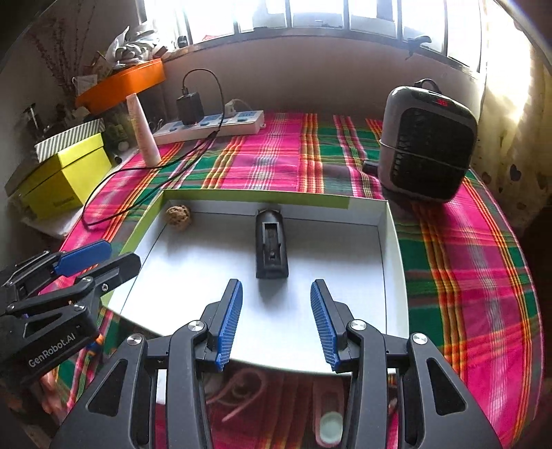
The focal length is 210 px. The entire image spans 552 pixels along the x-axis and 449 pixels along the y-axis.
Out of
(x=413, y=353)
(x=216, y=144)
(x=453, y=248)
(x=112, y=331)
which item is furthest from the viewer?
(x=216, y=144)

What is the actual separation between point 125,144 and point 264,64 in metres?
0.421

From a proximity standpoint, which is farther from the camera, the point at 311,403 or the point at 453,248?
the point at 453,248

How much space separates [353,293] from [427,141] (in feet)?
0.565

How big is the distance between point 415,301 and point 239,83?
583 millimetres

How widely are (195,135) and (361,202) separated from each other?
35.5 cm

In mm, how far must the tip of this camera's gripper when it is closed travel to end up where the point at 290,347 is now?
50

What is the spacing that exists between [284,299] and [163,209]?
0.550ft

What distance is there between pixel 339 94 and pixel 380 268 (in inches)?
18.05

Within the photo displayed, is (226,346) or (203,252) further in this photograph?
(203,252)

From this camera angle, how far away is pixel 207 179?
279 millimetres

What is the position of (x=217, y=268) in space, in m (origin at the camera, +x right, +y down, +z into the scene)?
(-0.051, 0.033, 0.186)

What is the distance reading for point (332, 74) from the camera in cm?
39.8

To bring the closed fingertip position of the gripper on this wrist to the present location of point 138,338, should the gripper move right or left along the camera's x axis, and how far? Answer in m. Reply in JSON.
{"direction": "left", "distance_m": 0.054}

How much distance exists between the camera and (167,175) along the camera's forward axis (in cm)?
30.5

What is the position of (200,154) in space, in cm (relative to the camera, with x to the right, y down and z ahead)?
(-12.6, -13.3, 33.3)

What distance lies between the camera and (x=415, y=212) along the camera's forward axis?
8.28 inches

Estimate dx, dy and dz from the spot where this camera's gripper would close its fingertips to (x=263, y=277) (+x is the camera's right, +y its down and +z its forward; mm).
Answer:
(-10, 1, 42)

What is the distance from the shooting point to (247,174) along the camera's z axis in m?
0.277

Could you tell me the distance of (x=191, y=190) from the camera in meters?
0.213

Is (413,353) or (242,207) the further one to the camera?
(242,207)

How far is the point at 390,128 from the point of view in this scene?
0.181m

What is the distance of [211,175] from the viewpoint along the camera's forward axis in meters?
0.283

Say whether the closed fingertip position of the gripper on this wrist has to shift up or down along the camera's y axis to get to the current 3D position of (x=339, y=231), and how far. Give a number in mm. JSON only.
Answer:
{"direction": "up", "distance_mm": 36}

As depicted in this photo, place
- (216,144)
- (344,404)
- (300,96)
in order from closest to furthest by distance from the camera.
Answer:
1. (344,404)
2. (216,144)
3. (300,96)

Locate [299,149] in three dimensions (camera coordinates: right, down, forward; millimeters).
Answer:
(40, -130, 315)

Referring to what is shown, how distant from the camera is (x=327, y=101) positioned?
45.0cm
